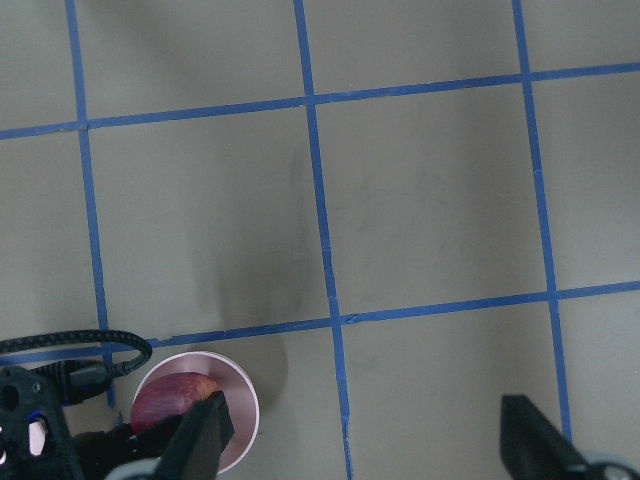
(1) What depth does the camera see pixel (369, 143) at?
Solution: 497 millimetres
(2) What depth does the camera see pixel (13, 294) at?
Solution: 487 millimetres
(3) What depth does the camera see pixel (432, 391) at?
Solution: 495 millimetres
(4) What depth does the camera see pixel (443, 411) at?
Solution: 495 millimetres
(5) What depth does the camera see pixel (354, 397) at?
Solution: 494 millimetres
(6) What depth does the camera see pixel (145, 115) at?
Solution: 492 millimetres
